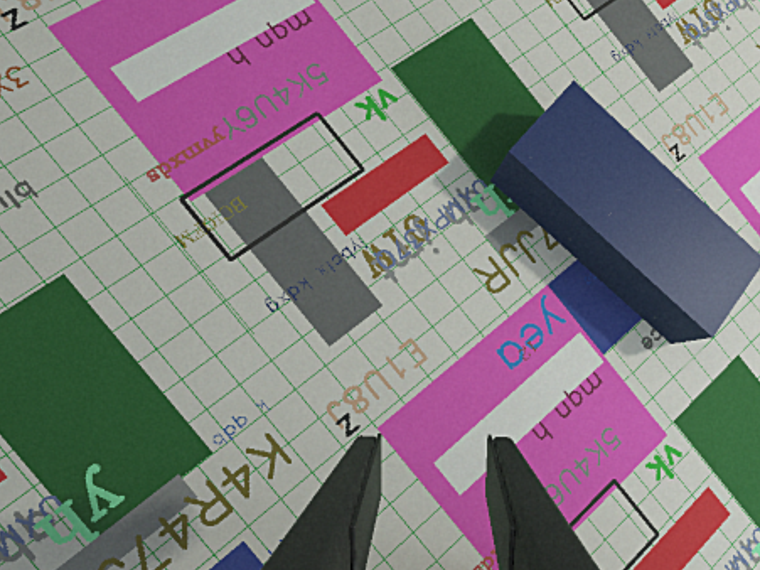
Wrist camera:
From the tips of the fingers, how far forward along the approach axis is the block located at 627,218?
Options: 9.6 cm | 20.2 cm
9.6 cm
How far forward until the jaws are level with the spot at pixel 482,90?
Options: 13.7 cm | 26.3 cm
13.7 cm
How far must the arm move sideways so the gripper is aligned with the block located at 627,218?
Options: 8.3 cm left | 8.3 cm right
8.3 cm right
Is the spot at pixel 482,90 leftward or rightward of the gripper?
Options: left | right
right
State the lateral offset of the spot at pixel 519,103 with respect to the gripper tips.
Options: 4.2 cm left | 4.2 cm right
4.2 cm right
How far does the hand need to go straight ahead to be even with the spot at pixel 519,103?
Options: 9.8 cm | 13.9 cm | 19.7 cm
13.9 cm
